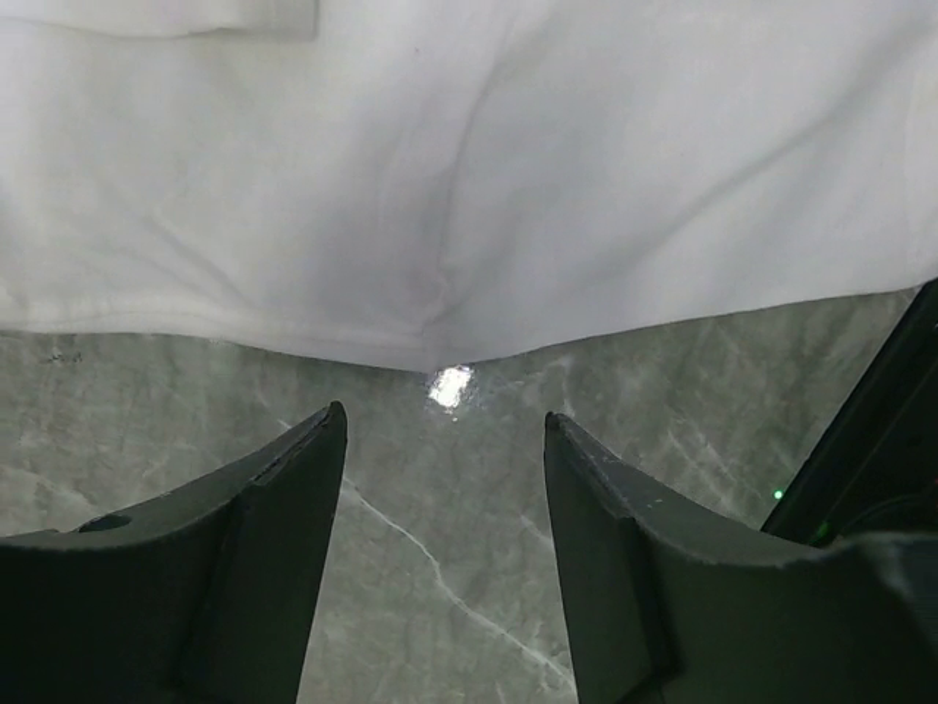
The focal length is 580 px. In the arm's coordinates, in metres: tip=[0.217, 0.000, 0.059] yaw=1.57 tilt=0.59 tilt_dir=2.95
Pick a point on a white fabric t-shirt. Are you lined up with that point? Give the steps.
White fabric t-shirt: at (431, 184)
Going straight down, the gripper lands at: (432, 359)
Error right in the picture ≈ 0.000 m
Error up in the picture ≈ 0.059 m
Picture right, in the arm's axes = (cos(yaw), sin(yaw)) = (cos(1.57), sin(1.57)) = (0.001, 1.000)
Picture up, in the arm's axes = (-sin(yaw), cos(yaw)) = (-1.000, 0.001)
Move = error right × picture right + error up × picture up = 0.000 × (0.001, 1.000) + 0.059 × (-1.000, 0.001) = (-0.059, 0.000) m
New position = tip + move = (0.217, 0.000) + (-0.059, 0.000) = (0.158, 0.000) m
Length of the move = √((-0.059)² + 0.000²) = 0.059 m
Lined up (within 0.02 m)? 0.059 ≥ 0.02, so no
